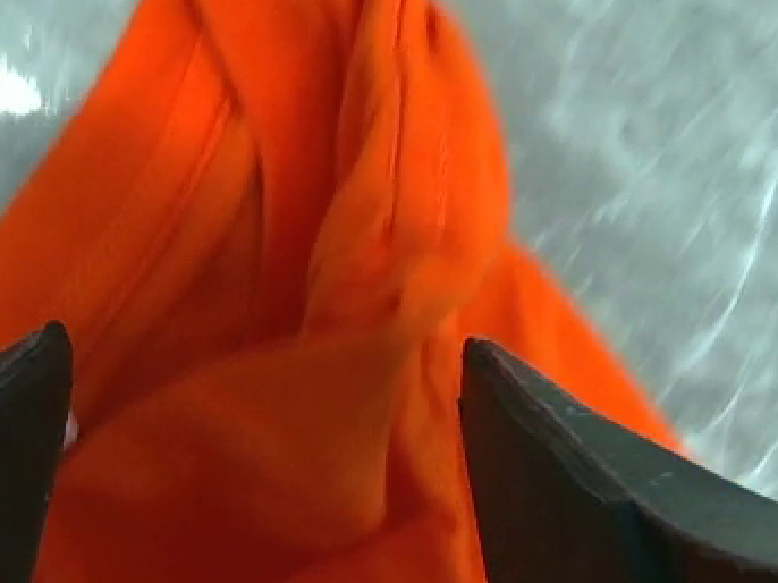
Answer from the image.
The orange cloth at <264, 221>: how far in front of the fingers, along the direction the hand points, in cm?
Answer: 3.6 centimetres
